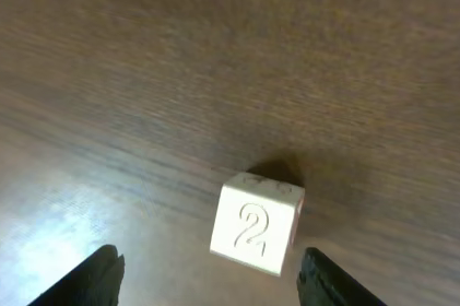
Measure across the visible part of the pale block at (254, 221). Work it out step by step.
Physical size: about 3.1 cm
Opposite edges: (218, 212), (294, 232)
Apparent size = sqrt((294 - 218)^2 + (232 - 212)^2) = 79 px
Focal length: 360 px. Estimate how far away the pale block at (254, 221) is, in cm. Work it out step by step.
Depth = focal length * physical size / apparent size = 360 * 3.1 / 79 = 14.1 cm
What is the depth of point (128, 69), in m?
0.192
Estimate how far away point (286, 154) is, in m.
0.164
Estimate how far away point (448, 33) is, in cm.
13.7
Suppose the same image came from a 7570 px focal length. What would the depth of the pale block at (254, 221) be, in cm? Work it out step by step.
Depth = focal length * physical size / apparent size = 7570 * 3.1 / 79 = 297.1 cm
